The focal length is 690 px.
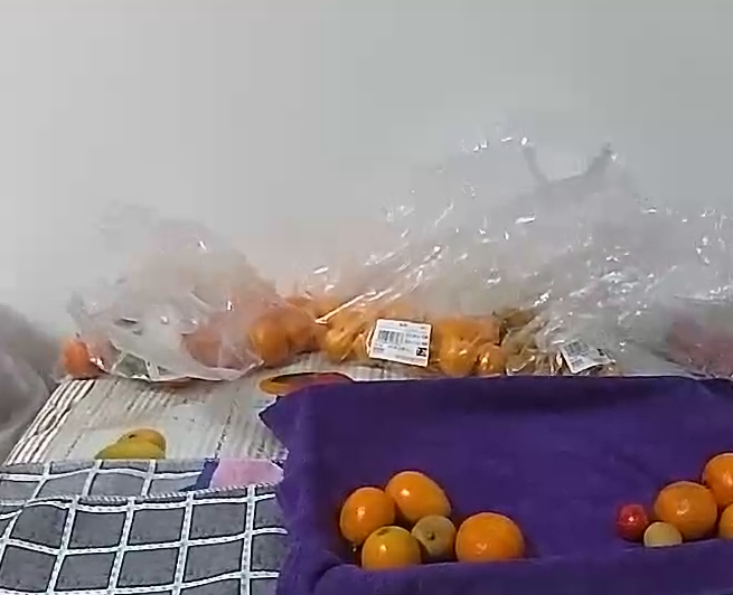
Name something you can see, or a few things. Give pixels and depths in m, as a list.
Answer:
- purple towel (554, 444): 0.493 m

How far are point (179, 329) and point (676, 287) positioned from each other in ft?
1.338

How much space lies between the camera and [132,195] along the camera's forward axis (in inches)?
26.24

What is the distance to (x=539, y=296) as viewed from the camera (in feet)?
2.013

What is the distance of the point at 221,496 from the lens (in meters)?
0.438

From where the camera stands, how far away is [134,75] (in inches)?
24.63

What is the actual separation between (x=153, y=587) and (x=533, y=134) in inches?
20.11

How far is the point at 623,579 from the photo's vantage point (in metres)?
0.338

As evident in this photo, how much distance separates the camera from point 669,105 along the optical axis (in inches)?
24.48

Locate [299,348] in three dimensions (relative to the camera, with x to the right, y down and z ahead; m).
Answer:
(-0.062, 0.046, 0.641)

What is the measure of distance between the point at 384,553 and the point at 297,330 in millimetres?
320

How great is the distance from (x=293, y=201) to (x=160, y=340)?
20.2 centimetres

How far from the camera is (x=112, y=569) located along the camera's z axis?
0.377 m

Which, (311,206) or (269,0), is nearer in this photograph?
(269,0)

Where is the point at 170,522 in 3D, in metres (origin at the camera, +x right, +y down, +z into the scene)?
(-0.130, 0.139, 0.417)

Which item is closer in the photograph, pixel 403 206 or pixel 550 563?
pixel 550 563

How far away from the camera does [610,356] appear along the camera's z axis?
1.893 feet

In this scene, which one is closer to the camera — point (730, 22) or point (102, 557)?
point (102, 557)
